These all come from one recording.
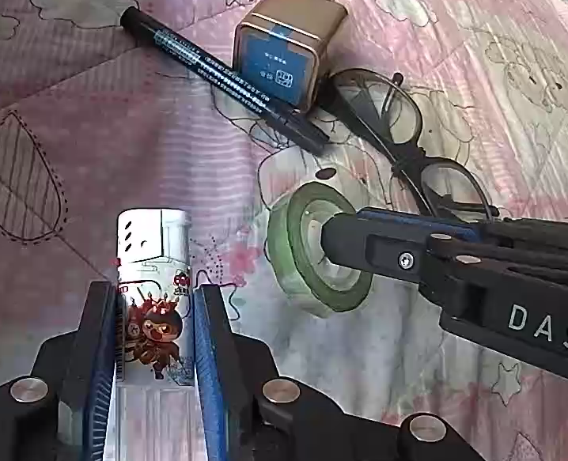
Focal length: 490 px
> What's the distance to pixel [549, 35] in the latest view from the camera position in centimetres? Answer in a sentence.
The depth of pixel [549, 35] in the latest view is 49.5 cm.
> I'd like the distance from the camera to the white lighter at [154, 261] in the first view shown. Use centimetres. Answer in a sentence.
The white lighter at [154, 261] in the first view shown has a depth from the camera of 11.9 cm.
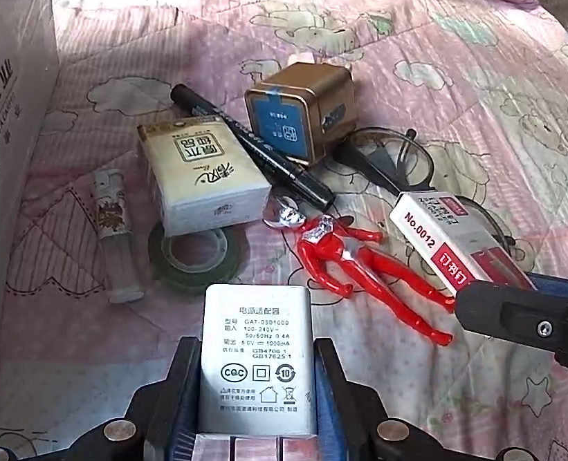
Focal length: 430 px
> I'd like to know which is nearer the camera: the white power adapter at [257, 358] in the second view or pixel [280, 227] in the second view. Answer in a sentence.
Comparing how far the white power adapter at [257, 358] in the second view and pixel [280, 227] in the second view are from the camera, the nearer is the white power adapter at [257, 358] in the second view.
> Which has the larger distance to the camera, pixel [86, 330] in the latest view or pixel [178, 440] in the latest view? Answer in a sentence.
Of pixel [86, 330] in the latest view and pixel [178, 440] in the latest view, the camera is farther from pixel [86, 330] in the latest view.
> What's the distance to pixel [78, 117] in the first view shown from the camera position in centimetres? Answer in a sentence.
Measured from the camera, pixel [78, 117] in the first view shown is 21.6 cm away.
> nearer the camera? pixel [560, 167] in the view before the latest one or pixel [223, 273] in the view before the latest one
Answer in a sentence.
The nearer to the camera, of pixel [560, 167] in the view before the latest one and pixel [223, 273] in the view before the latest one, is pixel [223, 273] in the view before the latest one.
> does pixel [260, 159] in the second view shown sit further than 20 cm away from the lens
yes
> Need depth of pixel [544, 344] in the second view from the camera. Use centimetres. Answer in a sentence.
Pixel [544, 344] in the second view sits 11.8 cm from the camera.
